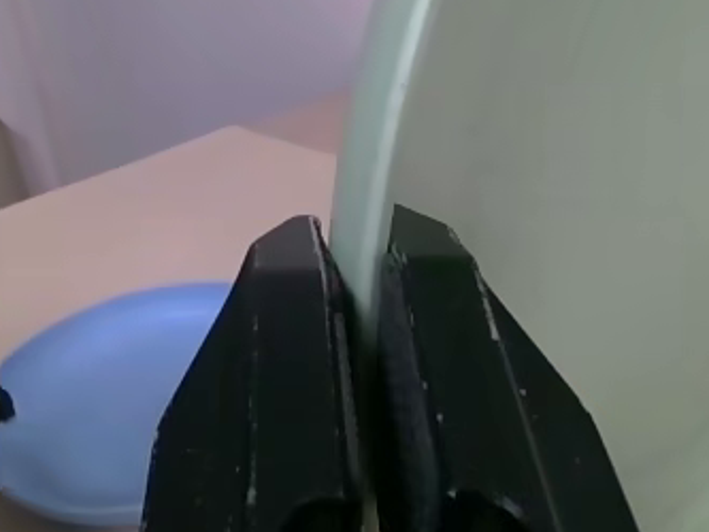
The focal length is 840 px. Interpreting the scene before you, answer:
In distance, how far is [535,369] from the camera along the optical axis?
2.78 inches

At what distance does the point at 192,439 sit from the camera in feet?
0.213

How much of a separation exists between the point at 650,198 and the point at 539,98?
35 mm

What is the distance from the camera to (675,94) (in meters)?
0.136

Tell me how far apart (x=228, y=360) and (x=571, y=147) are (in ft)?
0.238

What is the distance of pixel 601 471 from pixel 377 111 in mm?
35

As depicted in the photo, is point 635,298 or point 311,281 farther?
point 635,298

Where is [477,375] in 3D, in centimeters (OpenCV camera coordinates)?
(1.0, 0.9, 6.9)

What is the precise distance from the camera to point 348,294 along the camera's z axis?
0.262ft

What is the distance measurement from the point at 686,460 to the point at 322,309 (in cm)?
12.2

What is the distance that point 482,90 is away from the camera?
10.8 centimetres

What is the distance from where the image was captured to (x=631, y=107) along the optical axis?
129mm

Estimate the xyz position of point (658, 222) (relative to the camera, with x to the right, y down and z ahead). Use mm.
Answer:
(50, -7, 144)

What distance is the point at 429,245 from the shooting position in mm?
78

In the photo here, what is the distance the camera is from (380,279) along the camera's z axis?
0.260 feet

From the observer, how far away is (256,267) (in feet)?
0.248

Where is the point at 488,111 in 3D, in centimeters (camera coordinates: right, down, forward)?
(1.7, -2.0, 11.0)

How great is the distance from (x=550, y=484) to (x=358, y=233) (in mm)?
27

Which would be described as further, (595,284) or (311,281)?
(595,284)

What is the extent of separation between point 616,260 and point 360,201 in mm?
74
